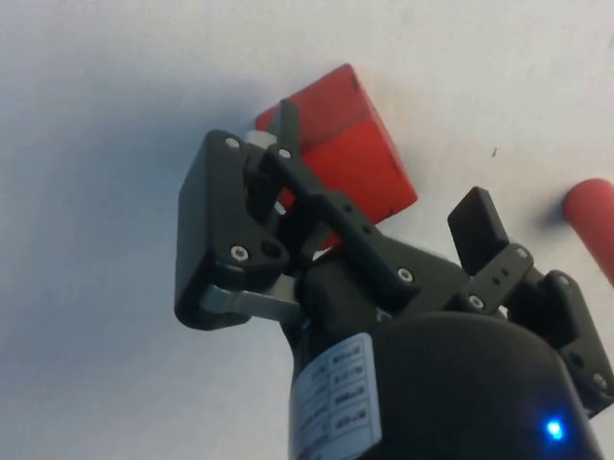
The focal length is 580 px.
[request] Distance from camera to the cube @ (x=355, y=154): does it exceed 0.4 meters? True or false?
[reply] false
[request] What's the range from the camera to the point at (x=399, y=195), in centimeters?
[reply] approx. 24 centimeters
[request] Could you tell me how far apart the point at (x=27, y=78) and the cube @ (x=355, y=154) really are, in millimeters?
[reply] approx. 141 millimeters
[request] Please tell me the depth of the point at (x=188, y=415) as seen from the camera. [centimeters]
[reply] approx. 41 centimeters
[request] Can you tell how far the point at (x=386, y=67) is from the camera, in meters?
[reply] approx. 0.26 meters
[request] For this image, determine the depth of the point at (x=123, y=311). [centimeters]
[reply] approx. 34 centimeters
